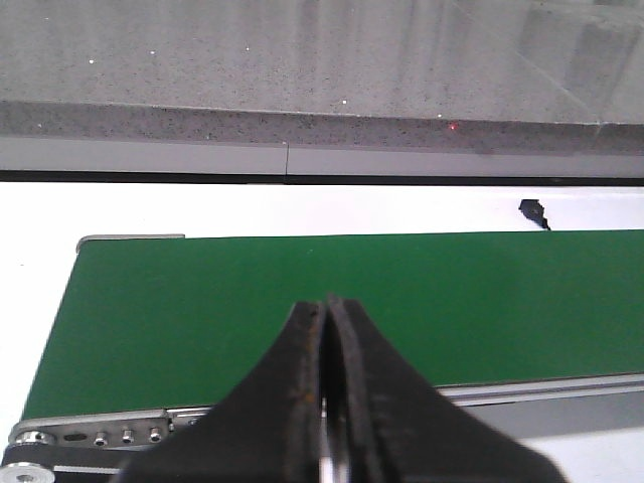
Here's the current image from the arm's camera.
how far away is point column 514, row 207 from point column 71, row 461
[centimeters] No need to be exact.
approximately 53 cm
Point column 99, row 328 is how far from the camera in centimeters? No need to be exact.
approximately 32 cm
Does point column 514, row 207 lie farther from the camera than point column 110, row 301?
yes
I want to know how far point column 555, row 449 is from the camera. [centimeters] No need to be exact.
approximately 37 cm
